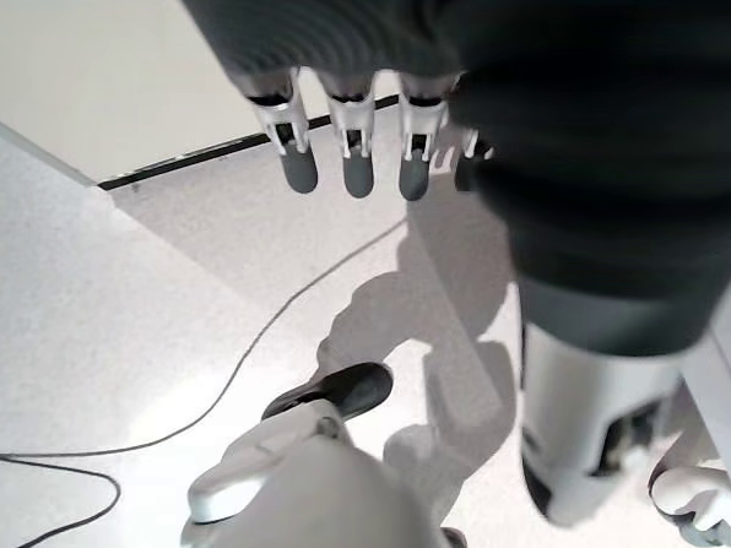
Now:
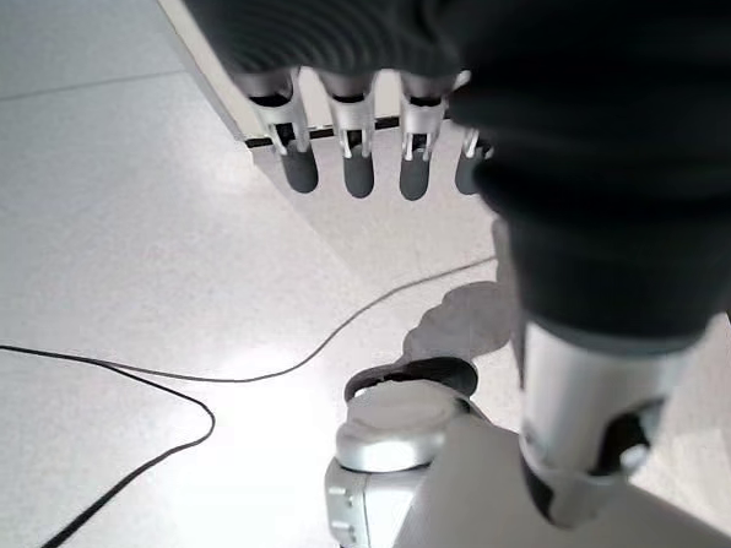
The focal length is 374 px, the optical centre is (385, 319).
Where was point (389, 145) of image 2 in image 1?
[264, 161]
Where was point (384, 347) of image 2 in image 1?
[295, 368]
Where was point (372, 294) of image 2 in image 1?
[273, 319]
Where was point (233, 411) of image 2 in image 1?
[146, 473]
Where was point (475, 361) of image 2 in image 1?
[389, 362]
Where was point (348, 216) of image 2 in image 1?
[234, 243]
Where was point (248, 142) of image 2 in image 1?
[102, 186]
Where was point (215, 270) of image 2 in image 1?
[94, 329]
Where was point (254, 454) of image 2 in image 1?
[179, 512]
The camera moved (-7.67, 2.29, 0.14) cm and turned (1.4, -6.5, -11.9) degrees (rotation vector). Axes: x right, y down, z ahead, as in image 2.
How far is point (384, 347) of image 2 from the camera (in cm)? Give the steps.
Same point in image 1: (295, 368)
Lens distortion: small
Without the rotation = (295, 368) rotated by (-1.4, 6.5, 11.9) degrees = (330, 361)
Disparity in x = 330 - 384 = -54 px
Pixels from centre = 330 - 385 = -55 px
Depth = (focal length × move right - pixels from centre × move ahead) / disparity = (374 × (-7.67) - (-55) × 0.14) / (-54) = (-2868.58 - (-7.7)) / (-54) = -2860.88 / (-54) = 53.0 cm
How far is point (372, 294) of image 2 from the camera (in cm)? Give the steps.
Same point in image 1: (273, 319)
Lens distortion: small
Without the rotation = (273, 319) rotated by (-1.4, 6.5, 11.9) degrees = (319, 310)
Disparity in x = 319 - 372 = -53 px
Pixels from centre = 319 - 385 = -66 px
Depth = (focal length × move right - pixels from centre × move ahead) / disparity = (374 × (-7.67) - (-66) × 0.14) / (-53) = (-2868.58 - (-9.24)) / (-53) = -2859.34 / (-53) = 53.9 cm
